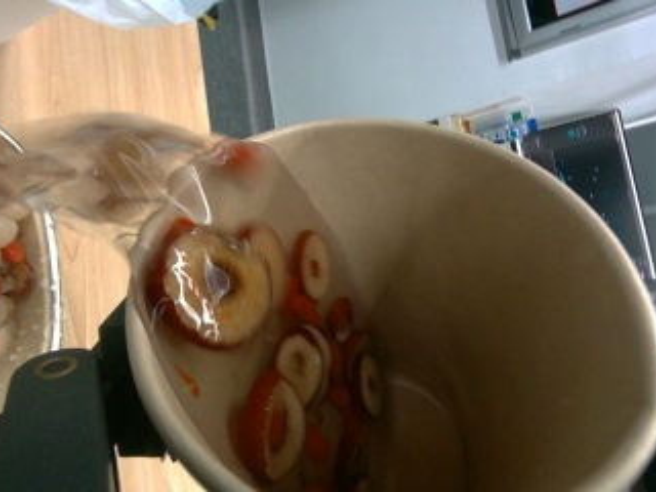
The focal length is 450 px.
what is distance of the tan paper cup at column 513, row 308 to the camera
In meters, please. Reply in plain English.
Looks like 0.10 metres.

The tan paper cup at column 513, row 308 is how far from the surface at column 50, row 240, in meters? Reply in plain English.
Roughly 0.20 metres in a straight line.

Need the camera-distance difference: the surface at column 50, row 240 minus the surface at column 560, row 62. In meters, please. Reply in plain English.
Looks like -1.08 metres.

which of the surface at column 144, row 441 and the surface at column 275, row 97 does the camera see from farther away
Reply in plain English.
Probably the surface at column 275, row 97.

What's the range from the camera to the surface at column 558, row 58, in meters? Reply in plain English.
It's roughly 1.28 metres from the lens.

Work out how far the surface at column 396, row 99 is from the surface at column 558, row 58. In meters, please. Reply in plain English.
Around 0.47 metres, point to point.

